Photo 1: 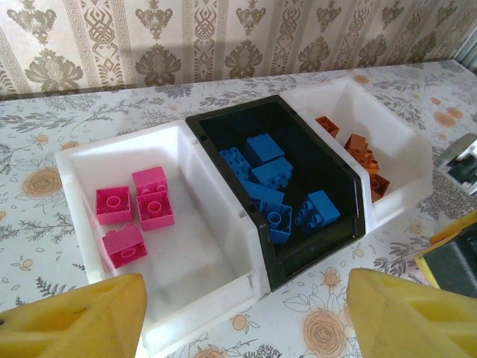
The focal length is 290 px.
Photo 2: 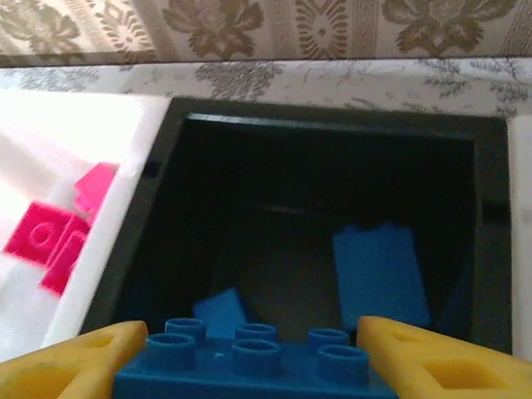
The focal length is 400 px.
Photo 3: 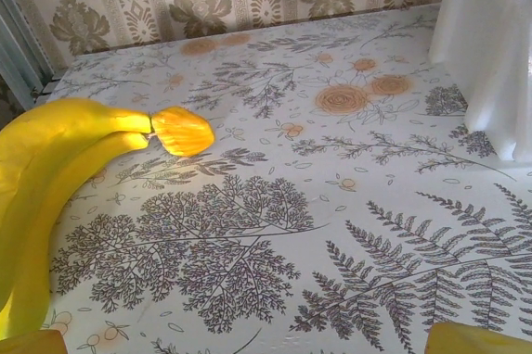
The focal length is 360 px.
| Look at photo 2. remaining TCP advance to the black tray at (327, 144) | 72 millimeters |
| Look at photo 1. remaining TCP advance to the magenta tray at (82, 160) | 166 millimeters |
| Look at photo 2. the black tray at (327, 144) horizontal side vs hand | right |
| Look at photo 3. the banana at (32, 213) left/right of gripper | left |
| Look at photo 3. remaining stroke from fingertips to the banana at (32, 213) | 104 millimeters |
